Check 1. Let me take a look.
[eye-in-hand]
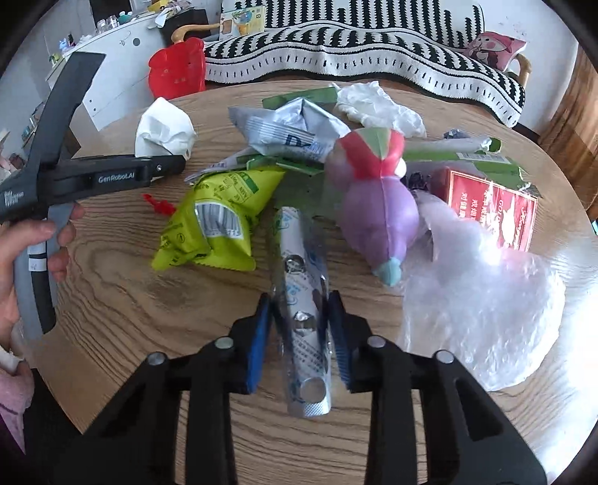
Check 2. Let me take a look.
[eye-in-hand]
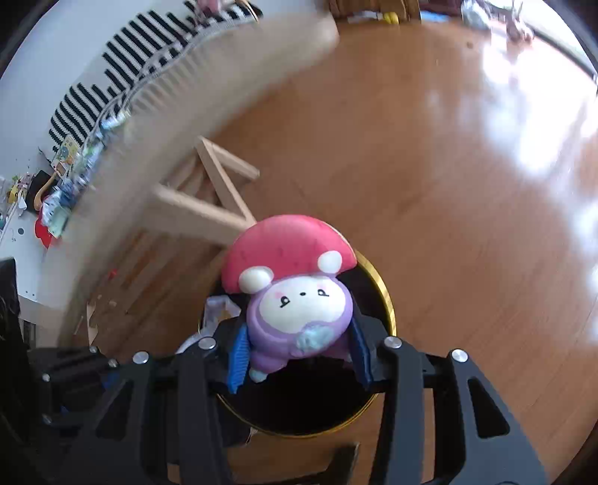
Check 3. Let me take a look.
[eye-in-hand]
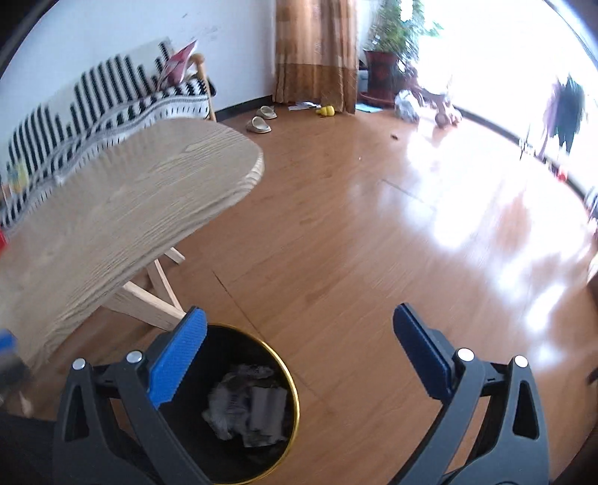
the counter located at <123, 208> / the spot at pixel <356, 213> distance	77 centimeters
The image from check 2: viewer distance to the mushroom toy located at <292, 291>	9 centimeters
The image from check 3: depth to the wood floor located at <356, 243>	75 centimeters
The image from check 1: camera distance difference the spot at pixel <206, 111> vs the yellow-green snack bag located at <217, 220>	18 centimeters
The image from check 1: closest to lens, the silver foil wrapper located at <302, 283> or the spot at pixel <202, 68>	the silver foil wrapper located at <302, 283>
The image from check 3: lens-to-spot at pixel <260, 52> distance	157 centimeters
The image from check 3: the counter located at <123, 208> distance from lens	20 centimeters
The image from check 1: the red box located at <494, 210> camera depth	10 centimeters
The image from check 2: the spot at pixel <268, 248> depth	10 centimeters
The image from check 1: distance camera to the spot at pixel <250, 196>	13 centimeters
